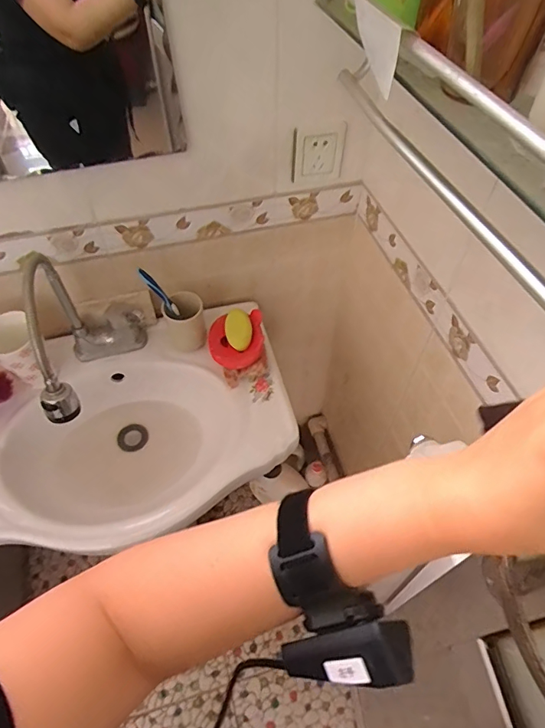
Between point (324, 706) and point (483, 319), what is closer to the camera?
point (483, 319)

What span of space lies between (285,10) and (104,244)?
1.394ft

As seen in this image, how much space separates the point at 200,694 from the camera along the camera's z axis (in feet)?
3.821

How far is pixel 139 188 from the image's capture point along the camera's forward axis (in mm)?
689

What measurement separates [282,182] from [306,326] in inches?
16.59

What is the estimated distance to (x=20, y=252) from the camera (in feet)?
2.427

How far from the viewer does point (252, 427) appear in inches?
32.11

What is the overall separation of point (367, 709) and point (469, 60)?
1.317 m

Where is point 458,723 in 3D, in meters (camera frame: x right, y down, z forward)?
(0.428, 0.826, 1.054)

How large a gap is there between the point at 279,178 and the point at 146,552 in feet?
2.047

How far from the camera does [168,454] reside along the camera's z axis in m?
0.864

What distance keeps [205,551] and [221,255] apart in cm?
68.3

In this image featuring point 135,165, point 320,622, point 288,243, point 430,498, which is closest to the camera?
point 430,498

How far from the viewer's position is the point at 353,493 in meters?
0.261

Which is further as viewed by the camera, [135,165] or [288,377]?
[288,377]

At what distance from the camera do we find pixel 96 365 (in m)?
0.861

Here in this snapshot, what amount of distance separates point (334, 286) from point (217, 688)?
104.7 centimetres

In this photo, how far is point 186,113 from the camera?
630 millimetres

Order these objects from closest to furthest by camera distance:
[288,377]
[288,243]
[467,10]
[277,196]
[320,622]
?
[320,622], [467,10], [277,196], [288,243], [288,377]

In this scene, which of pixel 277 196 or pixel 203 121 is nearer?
pixel 203 121

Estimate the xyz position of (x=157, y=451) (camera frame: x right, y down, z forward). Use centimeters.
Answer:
(-22.0, 16.7, 87.4)

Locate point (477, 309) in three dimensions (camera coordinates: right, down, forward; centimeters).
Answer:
(27.0, -7.1, 60.4)

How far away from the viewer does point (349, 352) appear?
1083 mm
